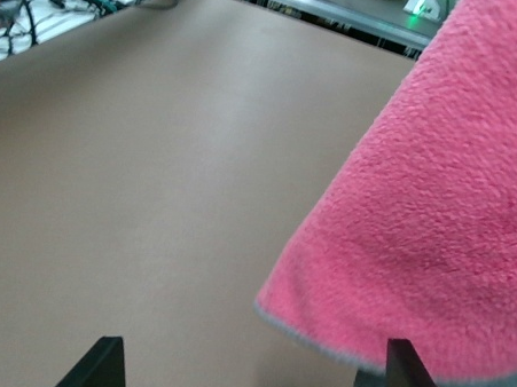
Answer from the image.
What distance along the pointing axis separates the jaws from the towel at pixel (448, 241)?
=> 0.043 m ahead.
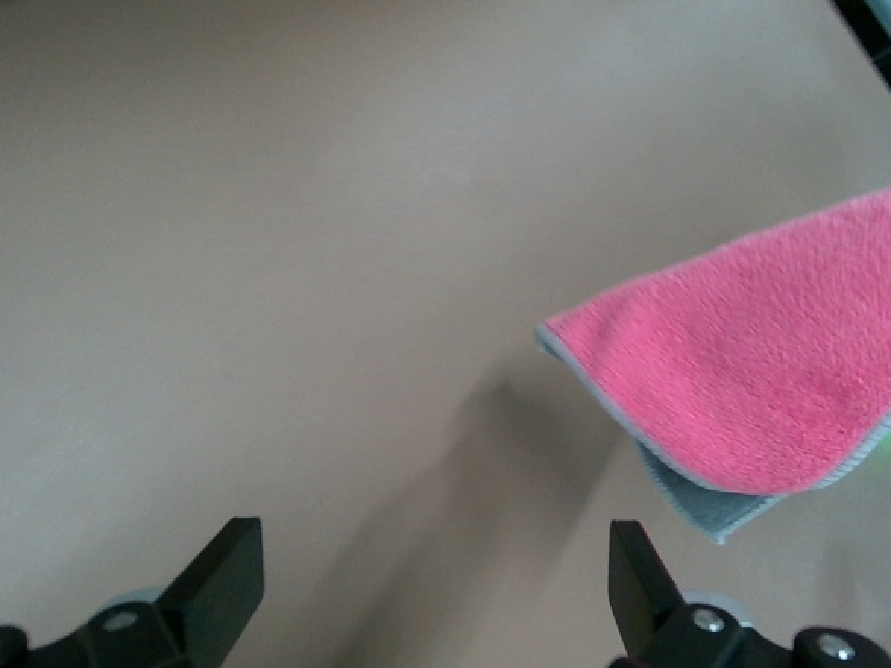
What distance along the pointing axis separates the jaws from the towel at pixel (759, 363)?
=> 0.152 m ahead.
